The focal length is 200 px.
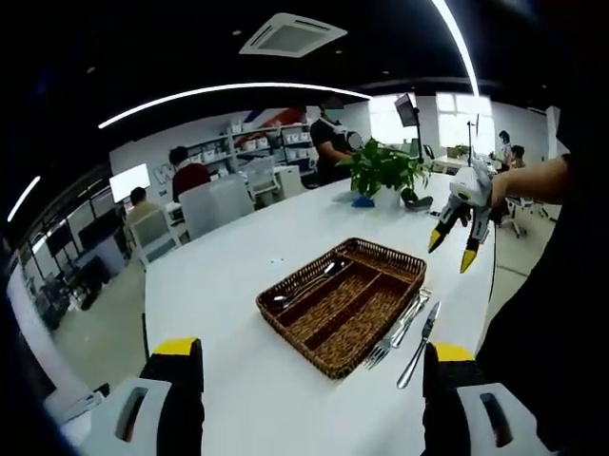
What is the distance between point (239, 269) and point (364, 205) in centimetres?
66.8

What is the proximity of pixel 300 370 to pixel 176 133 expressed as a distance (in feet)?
18.579

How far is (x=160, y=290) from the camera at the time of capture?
21.98 inches

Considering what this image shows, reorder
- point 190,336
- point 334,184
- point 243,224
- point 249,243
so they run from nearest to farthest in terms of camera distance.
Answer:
point 190,336, point 249,243, point 243,224, point 334,184

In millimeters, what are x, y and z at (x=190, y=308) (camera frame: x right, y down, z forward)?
(-356, 174, 471)

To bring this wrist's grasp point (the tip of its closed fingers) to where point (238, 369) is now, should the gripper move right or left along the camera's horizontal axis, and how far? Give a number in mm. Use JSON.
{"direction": "left", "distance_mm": 144}

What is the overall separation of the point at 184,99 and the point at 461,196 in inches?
194.79

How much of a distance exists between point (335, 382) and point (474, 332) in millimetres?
302

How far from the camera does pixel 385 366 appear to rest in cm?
28.6

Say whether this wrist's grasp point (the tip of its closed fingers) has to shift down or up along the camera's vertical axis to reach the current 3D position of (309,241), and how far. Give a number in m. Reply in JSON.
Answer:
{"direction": "up", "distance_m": 0.069}

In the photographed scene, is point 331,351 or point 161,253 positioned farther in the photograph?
point 161,253

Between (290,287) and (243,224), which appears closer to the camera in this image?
(290,287)

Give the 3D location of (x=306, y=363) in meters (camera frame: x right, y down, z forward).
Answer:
(-0.017, 0.212, 0.322)

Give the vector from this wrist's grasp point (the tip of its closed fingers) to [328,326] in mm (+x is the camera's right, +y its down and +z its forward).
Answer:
(26, 101, 237)

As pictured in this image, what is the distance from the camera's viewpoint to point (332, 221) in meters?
0.861

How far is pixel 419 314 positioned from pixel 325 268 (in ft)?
0.899

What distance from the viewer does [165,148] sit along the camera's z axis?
3521 millimetres

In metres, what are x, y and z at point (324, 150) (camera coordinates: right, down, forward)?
(0.064, -0.790, 1.512)

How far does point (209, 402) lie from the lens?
0.238m

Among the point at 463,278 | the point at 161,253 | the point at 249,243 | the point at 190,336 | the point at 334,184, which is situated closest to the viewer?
the point at 190,336

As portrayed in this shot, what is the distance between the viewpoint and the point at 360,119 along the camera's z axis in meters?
5.199

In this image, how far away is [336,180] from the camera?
1.666 meters

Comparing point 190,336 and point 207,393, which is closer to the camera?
point 207,393

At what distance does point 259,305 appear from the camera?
405 mm

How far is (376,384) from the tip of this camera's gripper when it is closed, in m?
0.239

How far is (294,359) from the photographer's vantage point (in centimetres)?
33.3

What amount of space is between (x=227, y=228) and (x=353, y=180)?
0.686m
